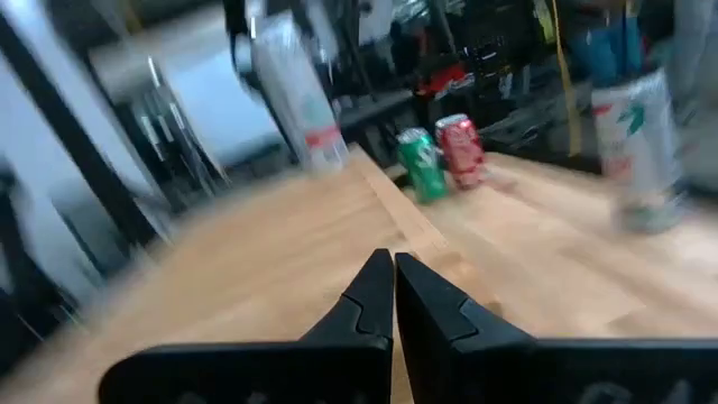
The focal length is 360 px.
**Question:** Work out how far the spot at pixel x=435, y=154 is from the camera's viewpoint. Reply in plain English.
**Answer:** 63.3 centimeters, roughly.

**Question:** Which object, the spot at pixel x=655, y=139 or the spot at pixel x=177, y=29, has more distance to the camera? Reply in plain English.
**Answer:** The more distant is the spot at pixel x=177, y=29.

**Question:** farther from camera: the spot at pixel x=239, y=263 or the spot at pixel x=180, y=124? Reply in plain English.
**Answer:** The spot at pixel x=180, y=124, by depth.

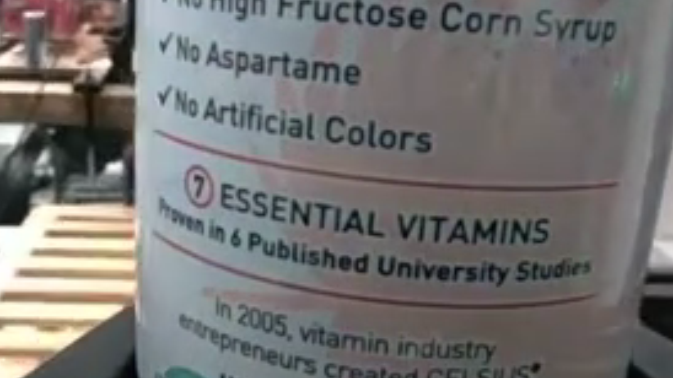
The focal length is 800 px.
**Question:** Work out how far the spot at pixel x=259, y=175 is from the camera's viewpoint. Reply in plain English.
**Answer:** 6.8 centimeters, roughly.

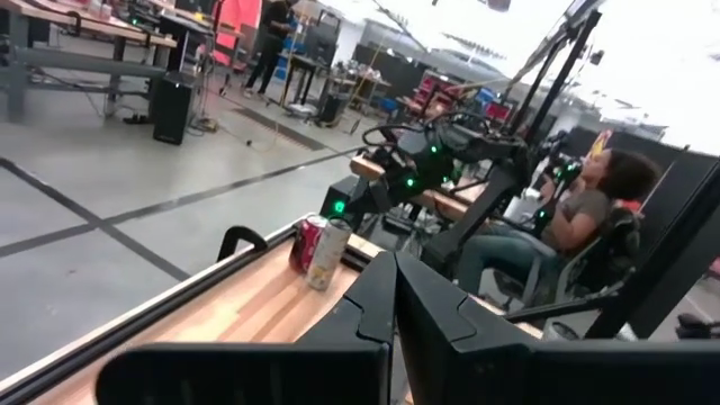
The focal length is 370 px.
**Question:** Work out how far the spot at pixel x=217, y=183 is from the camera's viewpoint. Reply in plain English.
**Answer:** 303.6 centimeters, roughly.

